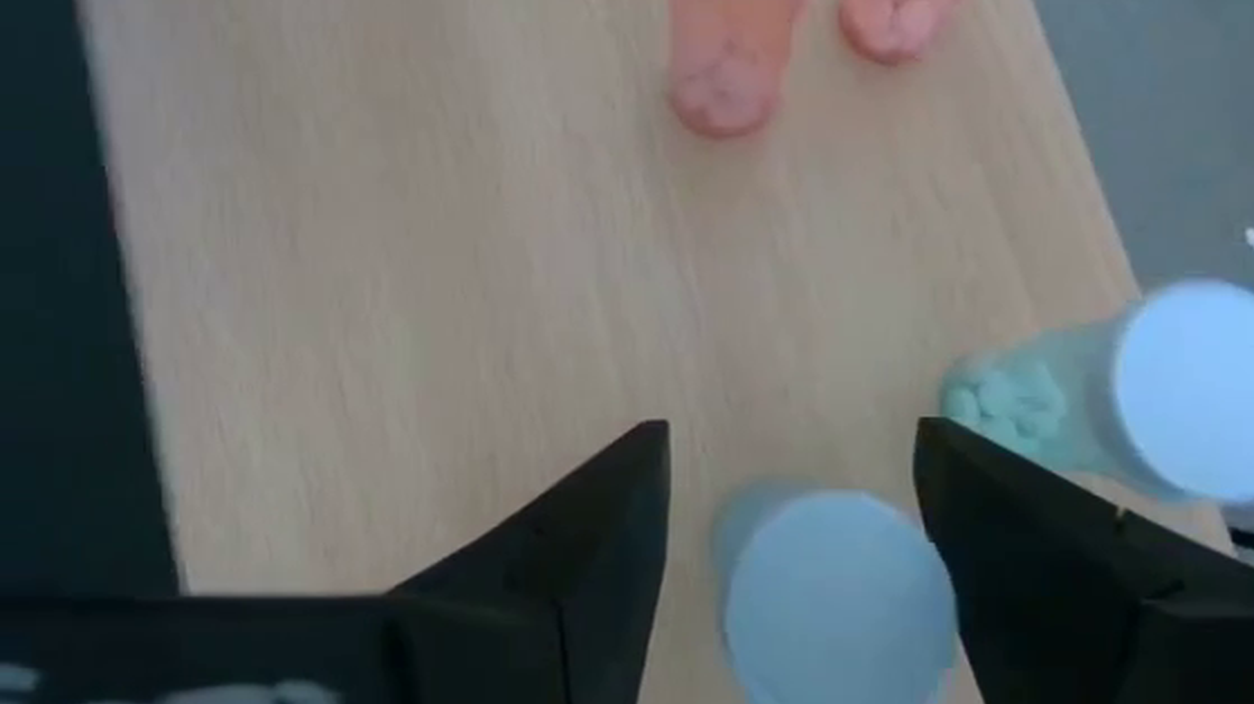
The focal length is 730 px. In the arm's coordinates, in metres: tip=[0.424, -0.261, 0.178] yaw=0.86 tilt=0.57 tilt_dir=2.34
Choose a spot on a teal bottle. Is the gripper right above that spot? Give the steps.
Teal bottle: pixel (835, 601)
Going straight down, the gripper lands at: (763, 454)
Gap right in the picture ~ 0.000 m
Gap up in the picture ~ -0.017 m
Picture right, in the arm's axes = (cos(yaw), sin(yaw)) = (cos(0.86), sin(0.86)) = (0.652, 0.758)
Picture up, in the arm's axes = (-sin(yaw), cos(yaw)) = (-0.758, 0.652)
Move = gap right * picture right + gap up * picture up = 0.000 * (0.652, 0.758) + (-0.017) * (-0.758, 0.652) = (0.013, -0.011) m
New position = tip + move = (0.424, -0.261) + (0.013, -0.011) = (0.437, -0.272) m
Distance to move = sqrt(0.013**2 + (-0.011)**2) = 0.017 m
Lined up (within 0.02 m)? 0.017 < 0.02, so yes
